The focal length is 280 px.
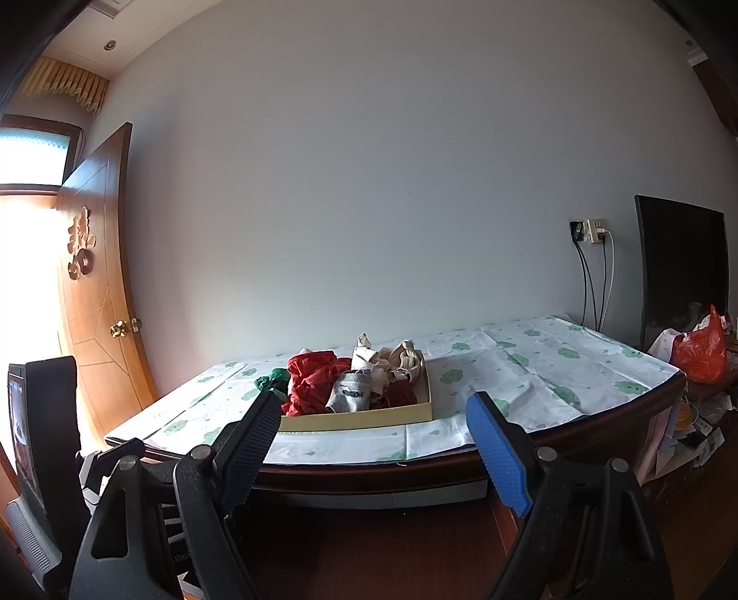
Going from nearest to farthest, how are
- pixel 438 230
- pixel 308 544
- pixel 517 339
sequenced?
pixel 308 544 → pixel 517 339 → pixel 438 230

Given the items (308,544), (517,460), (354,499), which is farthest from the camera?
(354,499)

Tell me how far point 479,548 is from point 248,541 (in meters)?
0.35

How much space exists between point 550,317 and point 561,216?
0.35 meters

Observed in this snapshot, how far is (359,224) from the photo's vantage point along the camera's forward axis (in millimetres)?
826

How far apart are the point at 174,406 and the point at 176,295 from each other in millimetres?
561

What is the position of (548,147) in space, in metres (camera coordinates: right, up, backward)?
(0.613, 0.590, -0.711)

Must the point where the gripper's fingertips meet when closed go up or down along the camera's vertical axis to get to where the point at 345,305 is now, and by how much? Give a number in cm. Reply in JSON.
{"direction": "up", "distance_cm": 7.5}

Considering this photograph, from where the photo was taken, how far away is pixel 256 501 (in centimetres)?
39.8

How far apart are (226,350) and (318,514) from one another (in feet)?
2.45

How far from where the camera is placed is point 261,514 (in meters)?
0.39

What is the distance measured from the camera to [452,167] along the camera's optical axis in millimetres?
766

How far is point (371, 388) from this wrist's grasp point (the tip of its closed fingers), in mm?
320

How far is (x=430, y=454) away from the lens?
308 millimetres

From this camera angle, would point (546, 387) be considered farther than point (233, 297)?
No

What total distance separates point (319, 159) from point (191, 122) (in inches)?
25.91

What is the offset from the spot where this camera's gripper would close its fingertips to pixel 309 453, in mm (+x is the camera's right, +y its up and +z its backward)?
(-88, -151, -223)

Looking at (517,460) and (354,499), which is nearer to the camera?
(517,460)

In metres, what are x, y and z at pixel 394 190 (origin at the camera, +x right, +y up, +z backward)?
(0.067, 0.386, -0.797)

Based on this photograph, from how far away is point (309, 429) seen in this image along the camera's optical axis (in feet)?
1.36

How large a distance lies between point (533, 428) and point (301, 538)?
381 mm

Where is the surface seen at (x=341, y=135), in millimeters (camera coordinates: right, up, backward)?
(-98, 583, -772)

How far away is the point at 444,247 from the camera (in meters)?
0.82

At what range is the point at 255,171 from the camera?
2.672 ft

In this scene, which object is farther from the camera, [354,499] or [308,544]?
[354,499]

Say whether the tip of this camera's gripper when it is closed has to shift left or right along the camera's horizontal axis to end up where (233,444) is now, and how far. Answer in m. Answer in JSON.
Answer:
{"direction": "left", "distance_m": 0.045}

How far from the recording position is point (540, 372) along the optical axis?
0.45 meters
